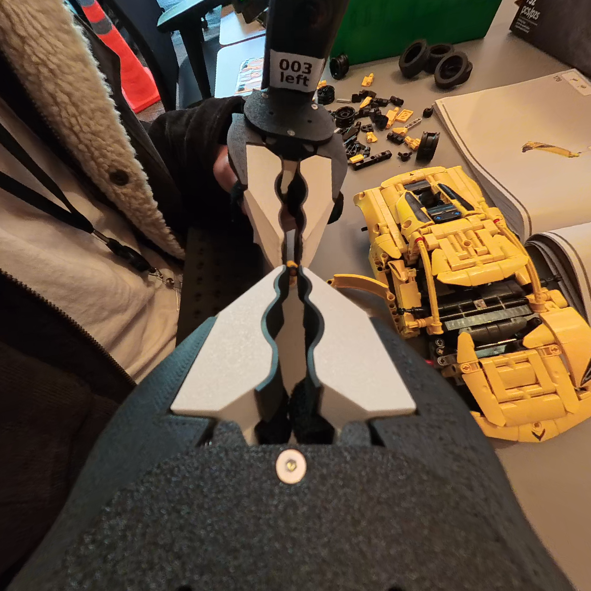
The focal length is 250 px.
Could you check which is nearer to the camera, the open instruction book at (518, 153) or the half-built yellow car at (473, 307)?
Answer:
the half-built yellow car
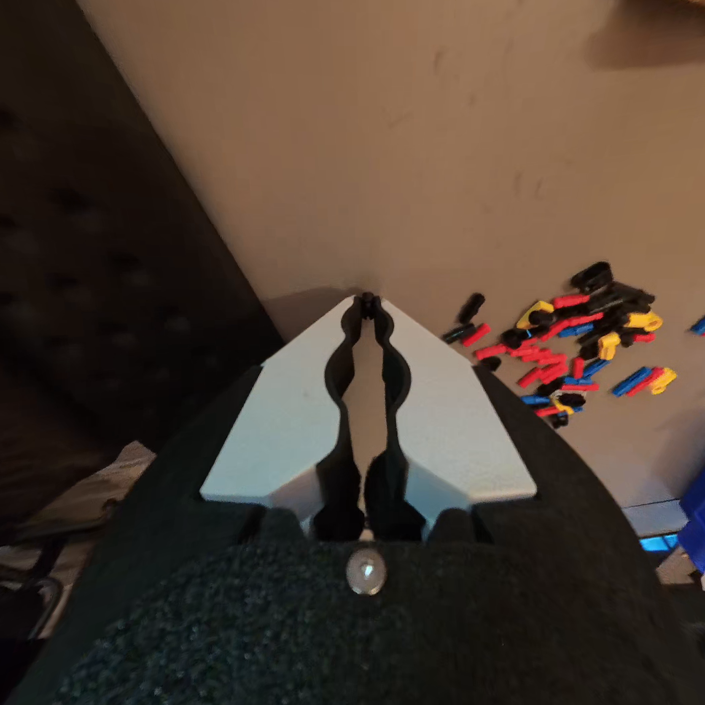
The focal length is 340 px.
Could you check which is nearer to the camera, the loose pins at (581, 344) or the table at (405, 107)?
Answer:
the table
